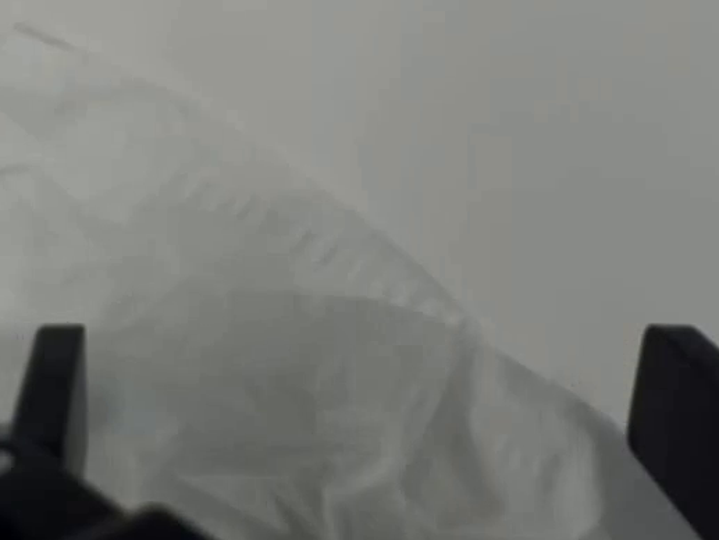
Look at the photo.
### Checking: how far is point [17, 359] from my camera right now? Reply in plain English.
The z-distance from the camera to point [17, 359] is 0.194 m.

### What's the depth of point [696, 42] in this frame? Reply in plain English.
The range from the camera to point [696, 42] is 0.259 m.

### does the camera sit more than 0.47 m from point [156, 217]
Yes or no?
No

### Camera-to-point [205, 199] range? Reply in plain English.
Point [205, 199] sits 0.218 m from the camera.

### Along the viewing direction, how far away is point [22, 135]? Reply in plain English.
The distance between the lens and point [22, 135] is 0.209 m.

